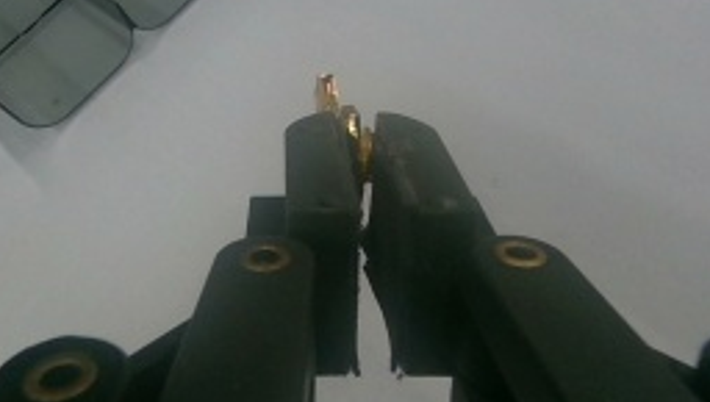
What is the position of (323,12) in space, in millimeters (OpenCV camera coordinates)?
(-13, -78, 244)

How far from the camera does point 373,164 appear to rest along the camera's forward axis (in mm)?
100

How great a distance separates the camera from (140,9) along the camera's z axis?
243 mm

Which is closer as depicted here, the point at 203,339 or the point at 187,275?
the point at 203,339

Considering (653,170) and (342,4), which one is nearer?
(653,170)

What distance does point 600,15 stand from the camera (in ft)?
0.720

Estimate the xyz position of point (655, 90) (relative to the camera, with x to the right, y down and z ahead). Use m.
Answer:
(0.098, -0.037, 0.203)

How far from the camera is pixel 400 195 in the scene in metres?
0.085

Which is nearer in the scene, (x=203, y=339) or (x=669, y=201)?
(x=203, y=339)

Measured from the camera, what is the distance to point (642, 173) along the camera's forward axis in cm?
19.2

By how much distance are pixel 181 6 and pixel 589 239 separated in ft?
0.632

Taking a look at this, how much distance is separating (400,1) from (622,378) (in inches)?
8.14

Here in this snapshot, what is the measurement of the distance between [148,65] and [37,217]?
0.077 meters

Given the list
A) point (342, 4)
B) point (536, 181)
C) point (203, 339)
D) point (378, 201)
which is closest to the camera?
point (203, 339)

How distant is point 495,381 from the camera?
0.071m

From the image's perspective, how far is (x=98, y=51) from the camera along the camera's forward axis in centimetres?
23.7

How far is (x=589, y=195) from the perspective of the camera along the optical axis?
192 mm

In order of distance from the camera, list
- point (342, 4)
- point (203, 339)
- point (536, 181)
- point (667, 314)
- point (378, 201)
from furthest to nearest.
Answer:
point (342, 4) > point (536, 181) > point (667, 314) > point (378, 201) > point (203, 339)

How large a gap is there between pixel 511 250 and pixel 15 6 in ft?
0.887

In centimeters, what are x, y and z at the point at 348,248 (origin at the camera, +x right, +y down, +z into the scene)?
(-0.1, 0.6, 8.1)

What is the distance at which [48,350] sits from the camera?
6.0 centimetres

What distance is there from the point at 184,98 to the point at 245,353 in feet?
0.647
